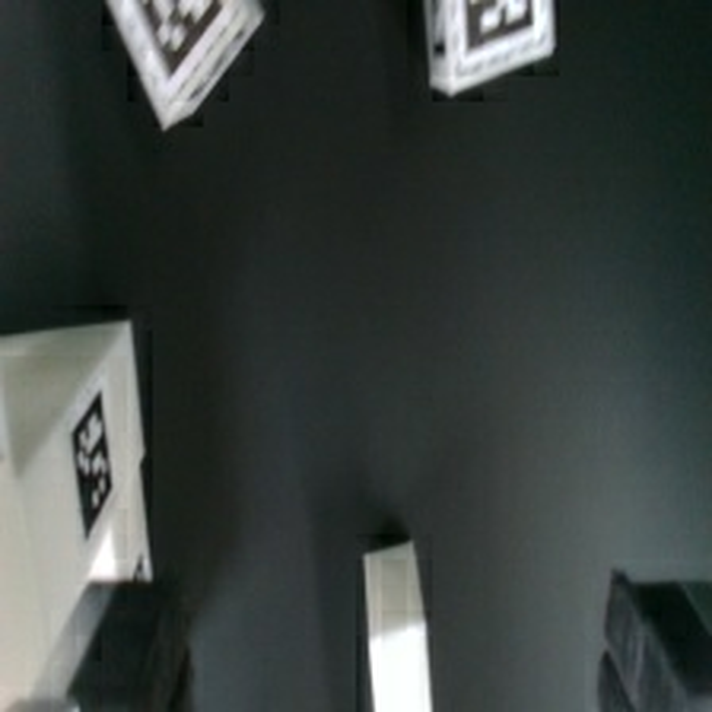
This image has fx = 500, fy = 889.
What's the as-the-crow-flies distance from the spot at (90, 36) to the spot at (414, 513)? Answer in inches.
6.0 inches

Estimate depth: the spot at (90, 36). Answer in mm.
167 millimeters

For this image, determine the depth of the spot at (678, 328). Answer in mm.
201 millimeters

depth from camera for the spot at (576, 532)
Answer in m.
0.214 meters

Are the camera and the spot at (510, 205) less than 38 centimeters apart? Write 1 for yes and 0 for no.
1

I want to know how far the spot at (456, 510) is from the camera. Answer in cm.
20.9 centimeters

